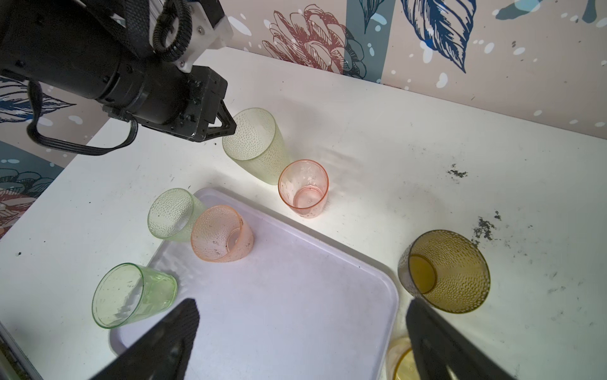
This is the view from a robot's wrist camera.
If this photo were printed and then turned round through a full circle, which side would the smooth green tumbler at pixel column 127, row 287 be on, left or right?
left

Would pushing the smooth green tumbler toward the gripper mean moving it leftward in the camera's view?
no

